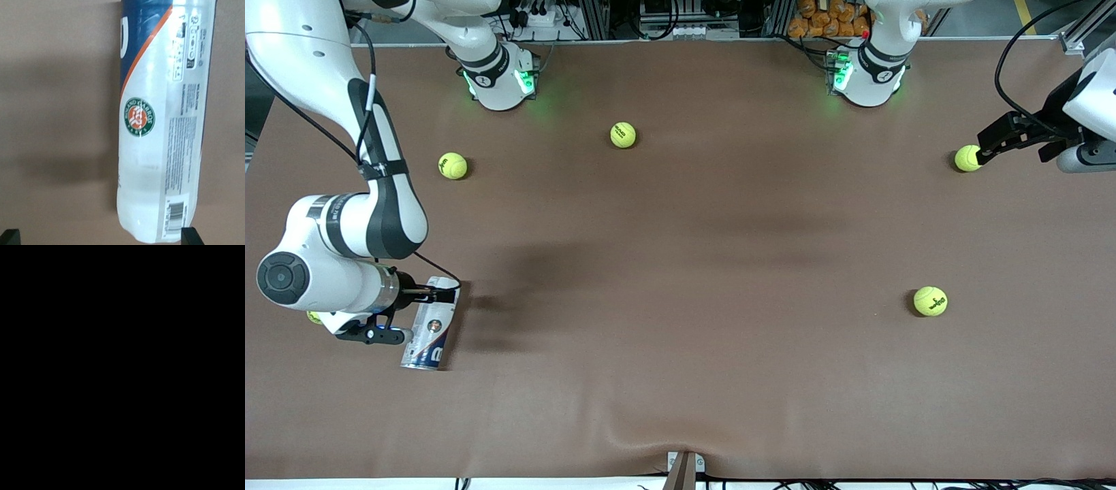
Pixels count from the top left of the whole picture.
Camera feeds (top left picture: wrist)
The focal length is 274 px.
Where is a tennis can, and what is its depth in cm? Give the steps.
Location: (165, 104)
Endpoints: (119, 110), (205, 111)
Span in pixels = sqrt((205 - 119)^2 + (111 - 110)^2) = 86 px
True span ≈ 6.8 cm
Distance = focal length * true span / span in pixels = 274 * 6.8 / 86 = 21.7 cm
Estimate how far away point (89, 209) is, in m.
0.305
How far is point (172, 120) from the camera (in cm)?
20.5
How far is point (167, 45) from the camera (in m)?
0.189
